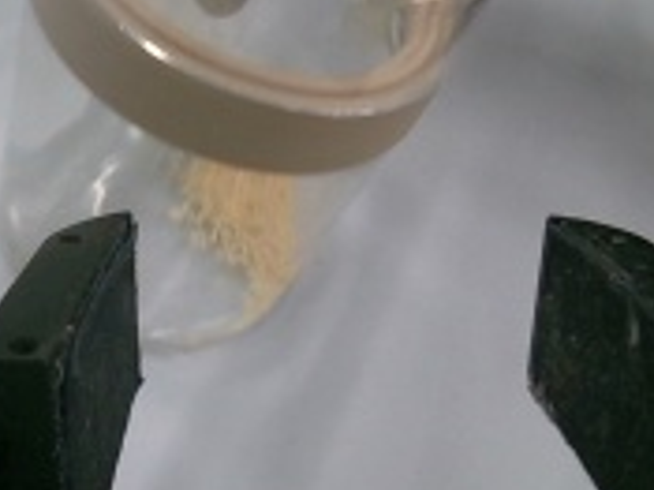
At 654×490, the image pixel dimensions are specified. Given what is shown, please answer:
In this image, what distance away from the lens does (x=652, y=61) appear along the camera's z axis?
13.93 inches

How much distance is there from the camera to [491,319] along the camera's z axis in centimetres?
24.6

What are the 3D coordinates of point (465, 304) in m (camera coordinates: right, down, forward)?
(0.040, 0.018, 0.245)

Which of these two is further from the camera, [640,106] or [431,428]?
[640,106]

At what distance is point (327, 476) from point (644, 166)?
187 mm

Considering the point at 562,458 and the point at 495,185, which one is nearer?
the point at 562,458

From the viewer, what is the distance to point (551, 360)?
10.3cm

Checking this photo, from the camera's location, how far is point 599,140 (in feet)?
1.024

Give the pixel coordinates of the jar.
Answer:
(252, 57)

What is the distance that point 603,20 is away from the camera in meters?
0.356

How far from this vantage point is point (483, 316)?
0.245 meters

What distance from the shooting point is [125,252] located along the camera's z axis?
9.6 centimetres

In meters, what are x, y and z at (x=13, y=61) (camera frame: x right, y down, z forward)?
(-0.089, -0.052, 0.225)

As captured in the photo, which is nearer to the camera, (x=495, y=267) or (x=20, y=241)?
(x=20, y=241)

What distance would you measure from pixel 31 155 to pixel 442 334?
12.4cm

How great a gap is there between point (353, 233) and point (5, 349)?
0.575ft

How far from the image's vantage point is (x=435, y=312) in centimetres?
23.9
